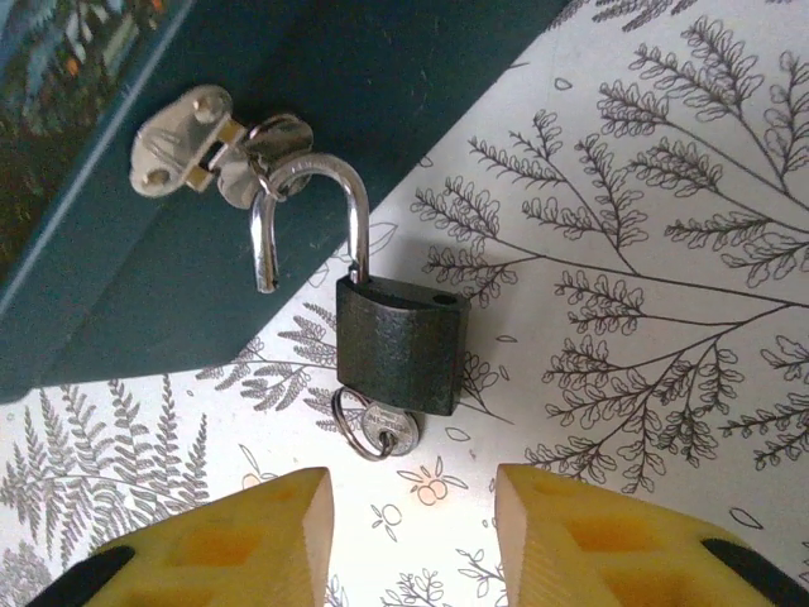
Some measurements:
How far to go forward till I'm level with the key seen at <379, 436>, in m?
Around 0.036 m.

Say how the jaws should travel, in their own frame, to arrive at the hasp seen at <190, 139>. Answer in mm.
Left 36 mm; up 62 mm; forward 12 mm.

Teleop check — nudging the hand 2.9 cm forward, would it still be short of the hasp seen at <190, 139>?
No.

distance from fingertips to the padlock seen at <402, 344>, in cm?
Around 3.1 cm.

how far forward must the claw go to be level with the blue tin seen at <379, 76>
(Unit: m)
Around 0.038 m.

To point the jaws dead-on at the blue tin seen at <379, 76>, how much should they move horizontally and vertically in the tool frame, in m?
Left 0.007 m; up 0.071 m.

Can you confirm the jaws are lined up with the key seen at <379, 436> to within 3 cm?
Yes.

